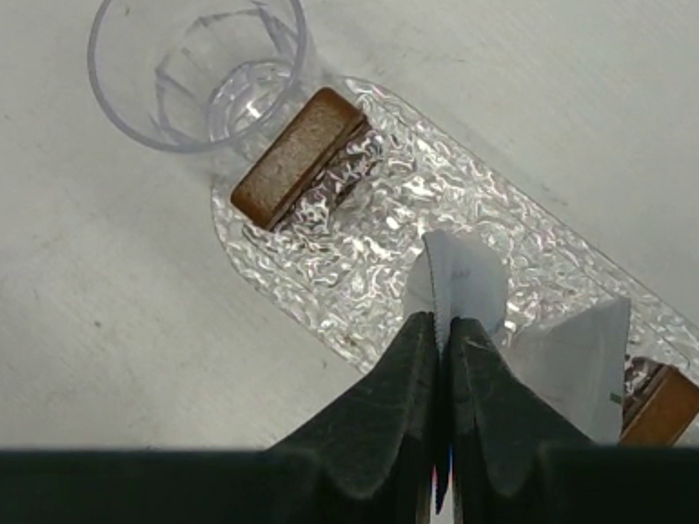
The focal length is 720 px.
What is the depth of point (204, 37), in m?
0.321
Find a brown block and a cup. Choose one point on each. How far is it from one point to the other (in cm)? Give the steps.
Brown block: at (327, 120), depth ≈ 27.5 cm
Cup: at (202, 60), depth ≈ 33.0 cm
Offset in the image plane ≈ 7.8 cm
Depth offset = 33.0 - 27.5 = 5.5 cm
Total distance = √(offset in the image plane² + depth offset²) = √(7.8² + 5.5²) = 9.5 cm
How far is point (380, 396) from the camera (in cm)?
9.7
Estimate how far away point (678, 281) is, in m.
0.352
